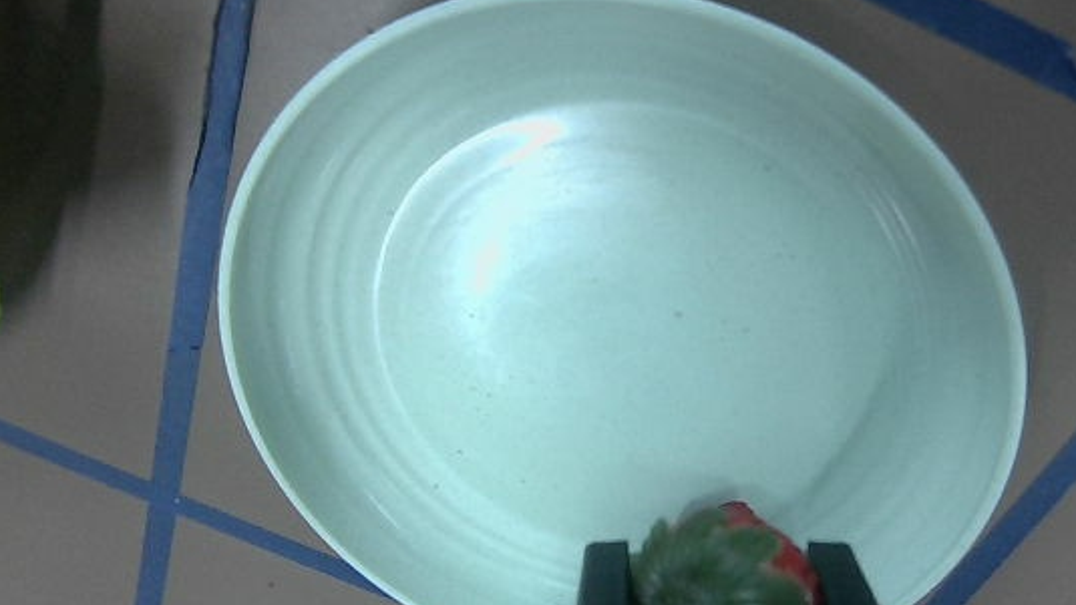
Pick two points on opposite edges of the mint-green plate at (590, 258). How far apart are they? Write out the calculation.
True span ≈ 18.8 cm
Edges: (224, 336), (1008, 277)
Span in pixels = √((1008 - 224)² + (336 - 277)²) = 786 px
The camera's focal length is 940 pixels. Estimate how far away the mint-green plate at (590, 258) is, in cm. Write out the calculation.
Depth = focal length · true span / span in pixels = 940 · 18.8 / 786 = 22.5 cm
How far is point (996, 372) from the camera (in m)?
0.216
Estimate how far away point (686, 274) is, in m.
0.231
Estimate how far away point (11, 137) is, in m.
0.248
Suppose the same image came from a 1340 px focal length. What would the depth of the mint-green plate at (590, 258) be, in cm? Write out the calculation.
Depth = focal length · true span / span in pixels = 1340 · 18.8 / 786 = 32.1 cm
